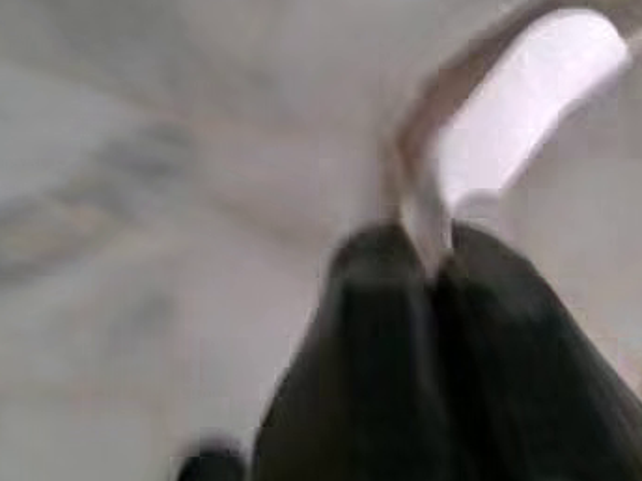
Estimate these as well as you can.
1. distance from camera to the point at column 51, row 233?
Around 28.5 in.
2. distance from camera to the point at column 501, row 368?
Around 2.6 in.
3. distance from camera to the point at column 286, row 383?
Around 2.7 in.
4. distance from camera to the point at column 19, row 109?
Around 30.5 in.
5. distance from camera to the point at column 626, row 30?
Around 3.7 in.
6. distance from camera to the point at column 55, row 114?
Around 30.4 in.
7. Using depth, how far is the point at column 501, row 368 from the point at column 55, row 114?
Around 30.6 in.
